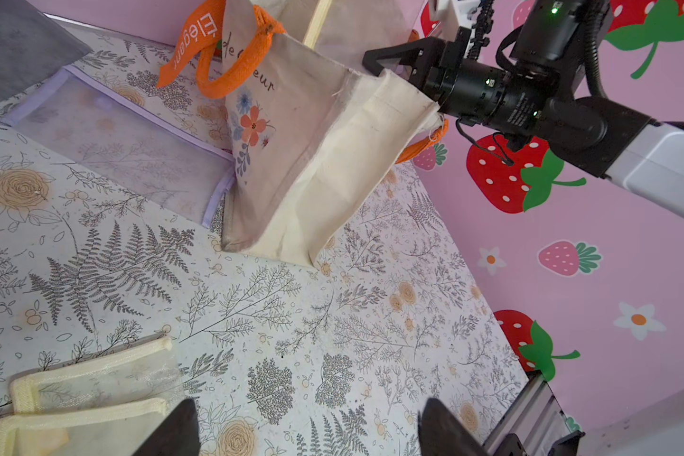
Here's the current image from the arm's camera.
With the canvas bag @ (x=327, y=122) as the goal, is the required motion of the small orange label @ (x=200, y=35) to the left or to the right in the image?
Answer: right
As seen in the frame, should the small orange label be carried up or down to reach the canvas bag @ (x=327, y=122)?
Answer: down
